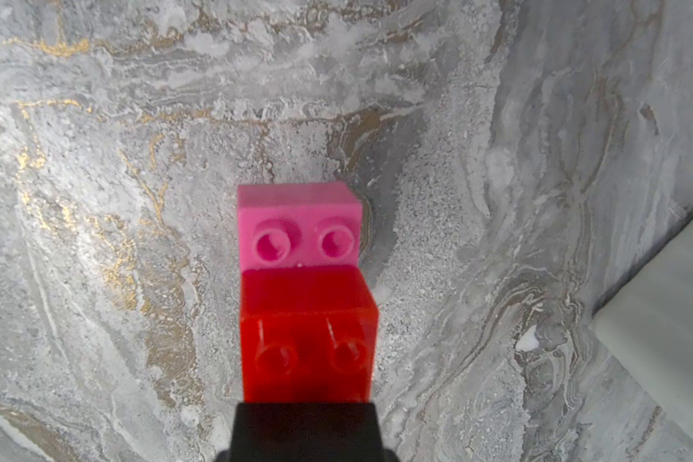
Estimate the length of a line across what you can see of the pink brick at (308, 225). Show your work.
Real size ≈ 3.4 cm
Edge pixels: (238, 228), (360, 224)
Apparent size = sqrt((360 - 238)^2 + (228 - 224)^2) = 122 px
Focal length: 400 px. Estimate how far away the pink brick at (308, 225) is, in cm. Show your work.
Distance from the camera = focal length * real size / apparent size = 400 * 3.4 / 122 = 11.1 cm
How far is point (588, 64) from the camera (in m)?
0.204
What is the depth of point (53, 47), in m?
0.152
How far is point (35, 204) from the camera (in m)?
0.174
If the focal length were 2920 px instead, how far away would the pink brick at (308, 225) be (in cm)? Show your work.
Distance from the camera = focal length * real size / apparent size = 2920 * 3.4 / 122 = 81.4 cm
